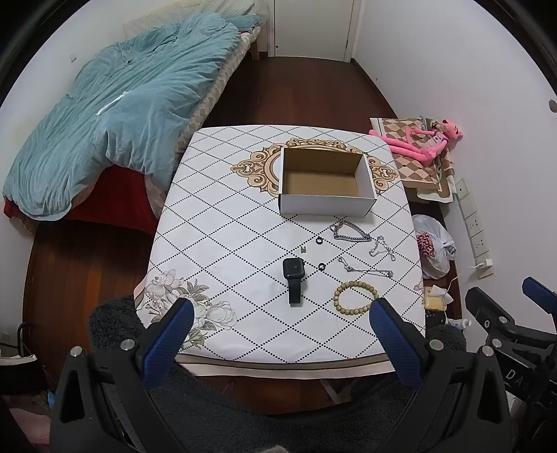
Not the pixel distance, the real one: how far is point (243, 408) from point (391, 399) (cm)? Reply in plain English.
Straight line: 25.8 cm.
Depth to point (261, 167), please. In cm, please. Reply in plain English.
The camera is 48.1 cm from point (261, 167).
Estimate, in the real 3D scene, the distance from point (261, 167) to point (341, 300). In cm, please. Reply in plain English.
About 33.6 cm apart.
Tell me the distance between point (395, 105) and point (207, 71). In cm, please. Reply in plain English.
Roughly 130.2 cm in a straight line.
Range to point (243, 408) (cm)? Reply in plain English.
Its depth is about 26.2 cm.
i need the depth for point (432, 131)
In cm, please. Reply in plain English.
Depth: 75.0 cm.
